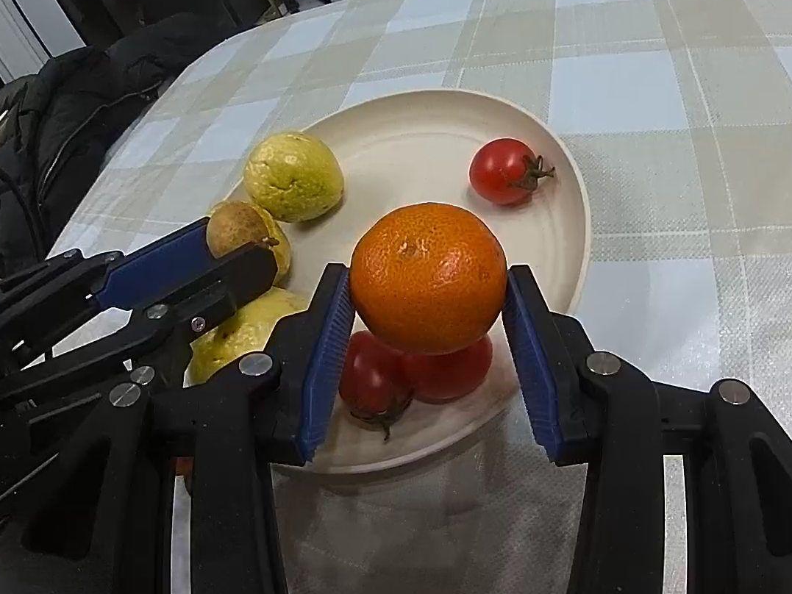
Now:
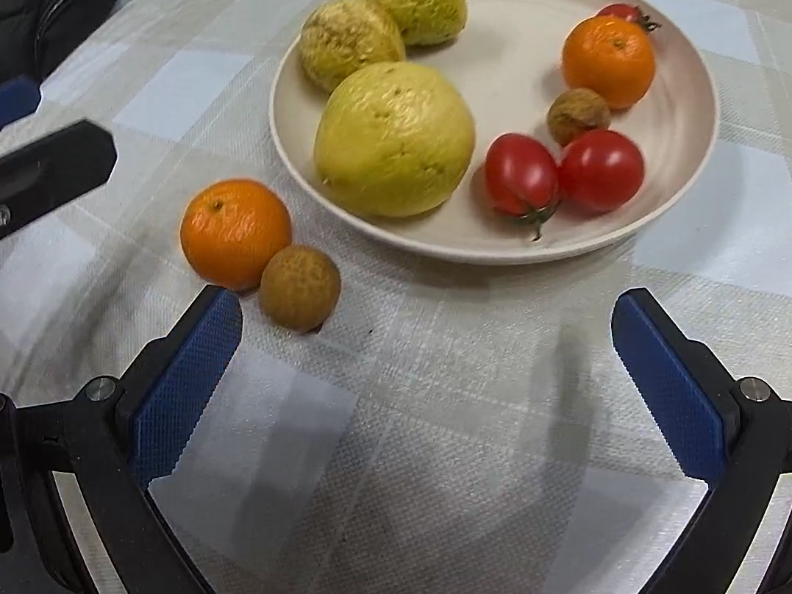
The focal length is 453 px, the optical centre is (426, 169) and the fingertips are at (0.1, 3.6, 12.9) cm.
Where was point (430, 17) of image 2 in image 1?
[298, 200]
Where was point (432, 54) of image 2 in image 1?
[319, 225]
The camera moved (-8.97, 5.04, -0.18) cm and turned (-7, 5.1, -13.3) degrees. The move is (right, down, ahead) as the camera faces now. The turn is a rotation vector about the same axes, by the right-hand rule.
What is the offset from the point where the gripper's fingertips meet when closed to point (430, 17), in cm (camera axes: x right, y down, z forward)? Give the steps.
In image 1: (298, 200)
Lens distortion: small
With the camera's turn undone = (298, 200) rotated by (7, -5.1, 13.3) degrees = (256, 109)
Disparity in x = 256 - 430 = -174 px
Pixels from centre = 256 - 426 = -170 px
Depth = (focal length * move right - pixels from centre * move ahead) / disparity = (453 * (-8.97) - (-170) * (-0.18)) / (-174) = (-4063.41 - 30.6) / (-174) = -4094.01 / (-174) = 23.5 cm
Right of the camera ~ 0.2 cm
Down from the camera ~ -8.2 cm
From the fingertips = (right, down, depth) - fingertips = (0.2, -8.2, 23.5) - (0.1, 3.6, 12.9) = (0.1, -11.8, 10.6) cm
Between the fingers? no
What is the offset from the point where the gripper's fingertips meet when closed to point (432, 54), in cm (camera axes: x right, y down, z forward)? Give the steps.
In image 1: (319, 225)
Lens distortion: small
With the camera's turn undone = (319, 225) rotated by (7, -5.1, 13.3) degrees = (272, 139)
Disparity in x = 272 - 432 = -160 px
Pixels from centre = 272 - 426 = -154 px
Depth = (focal length * move right - pixels from centre * move ahead) / disparity = (453 * (-8.97) - (-154) * (-0.18)) / (-160) = (-4063.41 - 27.72) / (-160) = -4091.13 / (-160) = 25.6 cm
Right of the camera ~ 0.3 cm
Down from the camera ~ -6.7 cm
From the fingertips = (right, down, depth) - fingertips = (0.3, -6.7, 25.6) - (0.1, 3.6, 12.9) = (0.2, -10.3, 12.7) cm
Between the fingers? no
